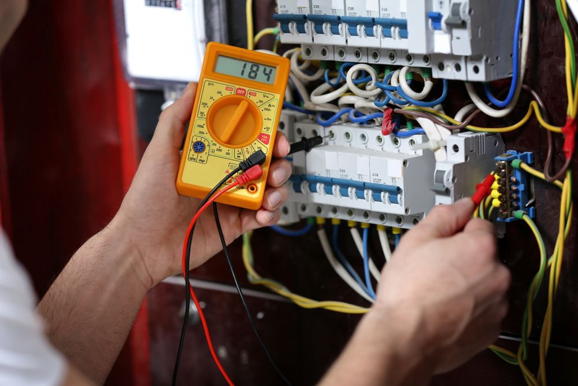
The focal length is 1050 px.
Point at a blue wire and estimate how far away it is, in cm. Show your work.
Location: (345, 260)
Opposite edges: (333, 225), (373, 298)
Apparent span = sqrt((373 - 333)^2 + (298 - 225)^2) = 83 px
Physical span: about 6.5 cm
Depth = focal length * physical span / apparent span = 1050 * 6.5 / 83 = 82.2 cm
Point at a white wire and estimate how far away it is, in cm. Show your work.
Location: (339, 266)
Opposite edges: (317, 230), (371, 302)
Apparent span = sqrt((371 - 317)^2 + (302 - 230)^2) = 90 px
Physical span: about 7.1 cm
Depth = focal length * physical span / apparent span = 1050 * 7.1 / 90 = 82.8 cm
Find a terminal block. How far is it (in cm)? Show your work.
Location: (512, 187)
Opposite edges: (511, 221), (512, 150)
Apparent span = sqrt((512 - 511)^2 + (221 - 150)^2) = 71 px
Physical span: about 4.8 cm
Depth = focal length * physical span / apparent span = 1050 * 4.8 / 71 = 71.0 cm
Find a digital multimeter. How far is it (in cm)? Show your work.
Location: (232, 121)
Opposite edges: (204, 196), (252, 51)
Apparent span = sqrt((252 - 204)^2 + (196 - 51)^2) = 153 px
Physical span: about 10.8 cm
Depth = focal length * physical span / apparent span = 1050 * 10.8 / 153 = 74.1 cm
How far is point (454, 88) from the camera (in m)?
0.742
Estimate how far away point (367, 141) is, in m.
0.765
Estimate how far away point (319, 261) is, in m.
0.853
